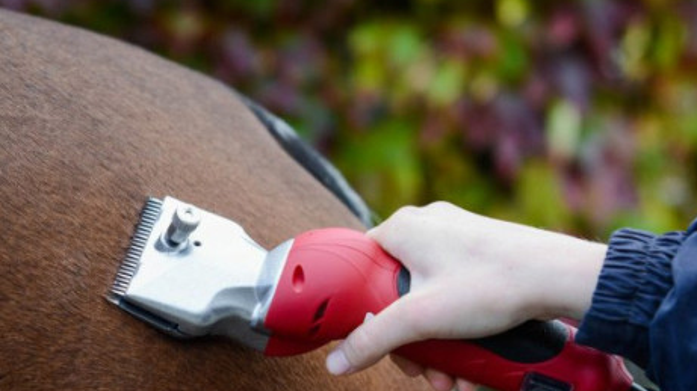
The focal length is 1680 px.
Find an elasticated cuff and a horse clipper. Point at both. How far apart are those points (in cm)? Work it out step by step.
Elasticated cuff: at (629, 293), depth ≈ 92.3 cm
Horse clipper: at (334, 302), depth ≈ 97.7 cm
Offset in the image plane ≈ 16.4 cm
Depth offset = 97.7 − 92.3 = 5.4 cm
Distance = √(offset in the image plane² + depth offset²) = √(16.4² + 5.4²) = 17.3 cm
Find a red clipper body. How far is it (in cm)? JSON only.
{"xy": [490, 361], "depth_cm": 97.1}
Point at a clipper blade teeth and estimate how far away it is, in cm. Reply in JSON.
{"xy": [136, 246], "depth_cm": 99.9}
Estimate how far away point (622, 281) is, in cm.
92.3
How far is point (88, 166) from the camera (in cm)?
101.3
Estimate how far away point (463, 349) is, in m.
0.97
